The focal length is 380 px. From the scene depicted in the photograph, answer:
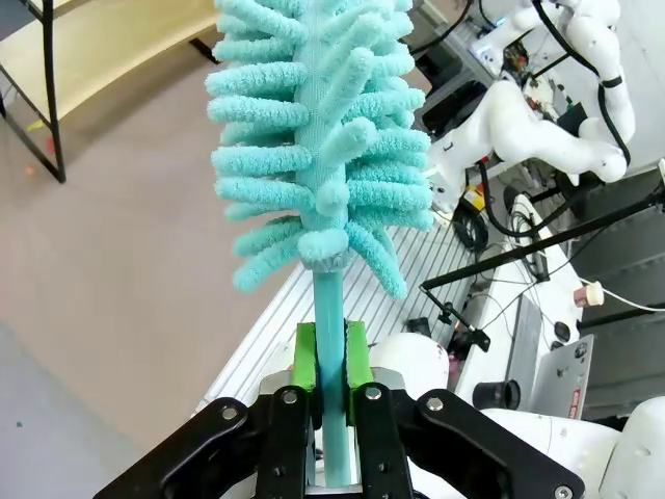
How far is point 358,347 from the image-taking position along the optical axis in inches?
5.02

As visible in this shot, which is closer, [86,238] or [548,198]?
[86,238]

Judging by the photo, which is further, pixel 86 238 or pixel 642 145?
pixel 642 145

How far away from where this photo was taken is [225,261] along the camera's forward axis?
0.60 meters

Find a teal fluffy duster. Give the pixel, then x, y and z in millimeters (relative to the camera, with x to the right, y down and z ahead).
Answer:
(316,146), at (-5, -28, 94)

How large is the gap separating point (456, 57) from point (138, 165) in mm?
2686

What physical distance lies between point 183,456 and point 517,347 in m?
1.12

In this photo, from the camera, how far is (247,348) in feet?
2.37

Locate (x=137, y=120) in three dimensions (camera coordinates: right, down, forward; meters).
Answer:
(-0.347, -0.238, 0.574)

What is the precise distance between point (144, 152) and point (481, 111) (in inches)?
32.59

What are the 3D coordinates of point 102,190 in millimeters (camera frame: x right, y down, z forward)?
(-368, -102, 515)

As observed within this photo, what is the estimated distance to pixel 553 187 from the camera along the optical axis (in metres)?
2.88

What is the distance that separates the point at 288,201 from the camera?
96 mm

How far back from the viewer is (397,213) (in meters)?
0.11

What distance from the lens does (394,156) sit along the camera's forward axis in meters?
0.11

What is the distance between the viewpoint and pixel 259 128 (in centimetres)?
9.4

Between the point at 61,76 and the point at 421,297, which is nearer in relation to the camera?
the point at 61,76

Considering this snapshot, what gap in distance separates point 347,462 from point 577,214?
404.6cm
